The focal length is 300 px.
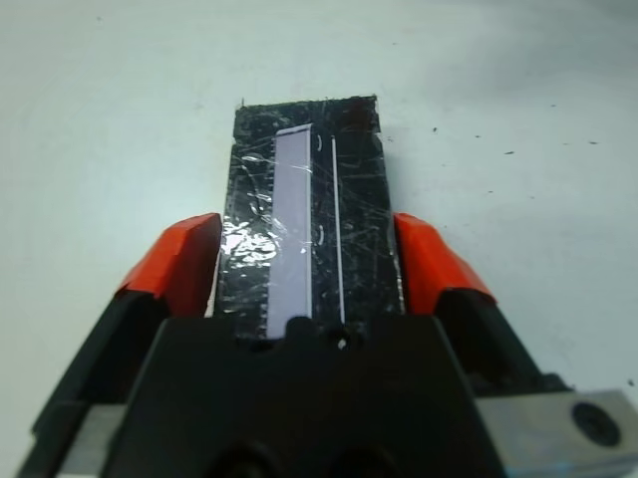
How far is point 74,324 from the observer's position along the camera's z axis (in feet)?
0.361

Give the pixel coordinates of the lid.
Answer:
(306, 213)

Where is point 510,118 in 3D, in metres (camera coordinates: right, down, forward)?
(0.089, -0.057, 0.126)

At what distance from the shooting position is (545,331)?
97 millimetres

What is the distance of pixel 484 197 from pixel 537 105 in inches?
2.16

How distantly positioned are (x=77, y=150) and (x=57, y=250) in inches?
1.96

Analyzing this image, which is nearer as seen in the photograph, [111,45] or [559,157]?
[559,157]

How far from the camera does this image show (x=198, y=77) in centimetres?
15.0

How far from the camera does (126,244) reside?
0.119 m

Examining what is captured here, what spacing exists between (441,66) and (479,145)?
48 millimetres

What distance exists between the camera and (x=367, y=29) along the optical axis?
0.503ft

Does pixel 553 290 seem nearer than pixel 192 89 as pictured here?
Yes

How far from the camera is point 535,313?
99mm

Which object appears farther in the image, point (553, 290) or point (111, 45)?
point (111, 45)

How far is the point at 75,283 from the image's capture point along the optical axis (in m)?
0.115

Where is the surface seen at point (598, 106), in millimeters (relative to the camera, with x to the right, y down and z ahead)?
(129, -63, 125)

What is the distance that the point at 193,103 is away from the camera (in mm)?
144
